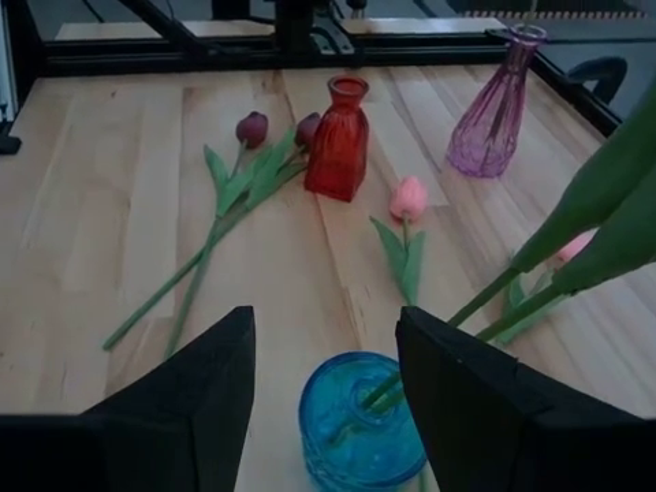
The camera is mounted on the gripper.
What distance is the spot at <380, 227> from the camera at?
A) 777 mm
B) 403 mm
B
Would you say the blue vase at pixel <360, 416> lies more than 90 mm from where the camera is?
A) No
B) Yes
B
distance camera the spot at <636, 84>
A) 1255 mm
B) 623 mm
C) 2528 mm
C
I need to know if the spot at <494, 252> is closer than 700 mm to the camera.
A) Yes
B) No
A
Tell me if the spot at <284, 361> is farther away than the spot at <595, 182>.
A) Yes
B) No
A
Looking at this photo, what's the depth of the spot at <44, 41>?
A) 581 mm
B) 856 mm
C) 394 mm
A
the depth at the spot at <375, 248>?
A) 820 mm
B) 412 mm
B
